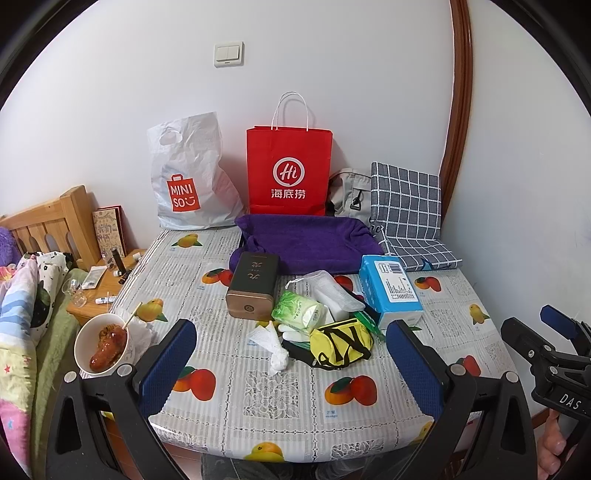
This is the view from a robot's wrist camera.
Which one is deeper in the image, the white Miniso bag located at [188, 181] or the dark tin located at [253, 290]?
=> The white Miniso bag.
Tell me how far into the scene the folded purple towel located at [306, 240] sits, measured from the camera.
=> 60.3 cm.
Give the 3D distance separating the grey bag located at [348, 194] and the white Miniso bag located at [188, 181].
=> 45.5 cm.
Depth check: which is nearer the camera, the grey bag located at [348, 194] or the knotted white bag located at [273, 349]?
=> The knotted white bag.
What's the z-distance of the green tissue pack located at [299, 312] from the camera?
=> 36.2 cm.
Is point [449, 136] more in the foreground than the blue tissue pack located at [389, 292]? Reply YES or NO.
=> NO.
